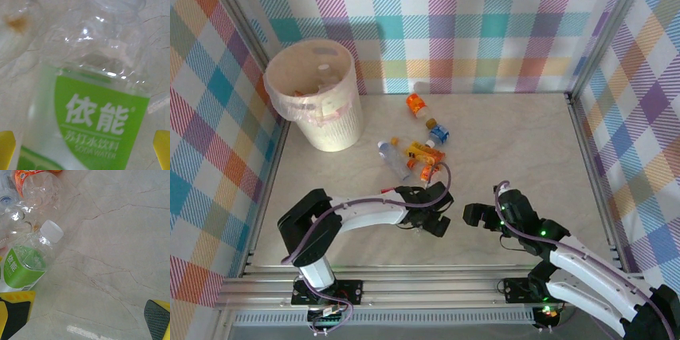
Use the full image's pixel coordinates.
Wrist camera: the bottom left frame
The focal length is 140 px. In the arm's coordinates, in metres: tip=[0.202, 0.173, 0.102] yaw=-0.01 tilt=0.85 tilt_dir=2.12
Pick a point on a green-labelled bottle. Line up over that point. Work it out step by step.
Green-labelled bottle: at (22, 267)
Where the gripper would land: (114, 298)
Offset right in the picture ≈ -0.108 m
Offset up in the picture ≈ 0.042 m
Picture right, in the arm's axes = (cos(yaw), sin(yaw)) = (cos(-0.01), sin(-0.01)) = (1.000, -0.010)
Picture up, in the arm's axes = (-sin(yaw), cos(yaw)) = (0.010, 1.000)
Move = offset right × picture right + offset up × picture up = -0.108 × (1.000, -0.010) + 0.042 × (0.010, 1.000) = (-0.108, 0.043) m
Target = tip + move = (0.202, 0.173) + (-0.108, 0.043) = (0.094, 0.216) m
Length of the move = √((-0.108)² + 0.043²) = 0.116 m
Lined up before moving (within 0.02 m)? 0.116 ≥ 0.02, so no
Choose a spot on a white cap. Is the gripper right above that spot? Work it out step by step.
White cap: at (51, 231)
Where the gripper would land: (114, 298)
Offset right in the picture ≈ -0.079 m
Offset up in the picture ≈ 0.097 m
Picture right, in the arm's axes = (cos(yaw), sin(yaw)) = (cos(-0.01), sin(-0.01)) = (1.000, -0.010)
Picture up, in the arm's axes = (-sin(yaw), cos(yaw)) = (0.010, 1.000)
Move = offset right × picture right + offset up × picture up = -0.079 × (1.000, -0.010) + 0.097 × (0.010, 1.000) = (-0.078, 0.098) m
Target = tip + move = (0.202, 0.173) + (-0.078, 0.098) = (0.124, 0.271) m
Length of the move = √((-0.078)² + 0.098²) = 0.125 m
Lined up (within 0.02 m)? 0.125 ≥ 0.02, so no
